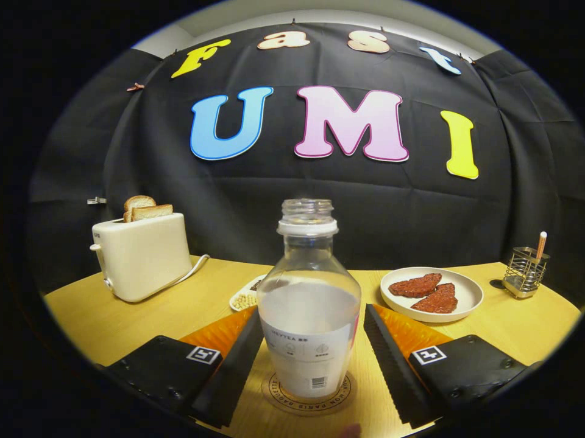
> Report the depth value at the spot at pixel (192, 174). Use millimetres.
615 mm
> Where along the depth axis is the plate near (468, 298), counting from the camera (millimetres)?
212 mm
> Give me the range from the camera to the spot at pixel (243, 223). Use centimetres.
59.6 cm
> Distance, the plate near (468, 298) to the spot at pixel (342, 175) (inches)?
18.1 in
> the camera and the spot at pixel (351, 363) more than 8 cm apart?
yes
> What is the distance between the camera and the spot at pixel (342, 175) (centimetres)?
52.8 cm
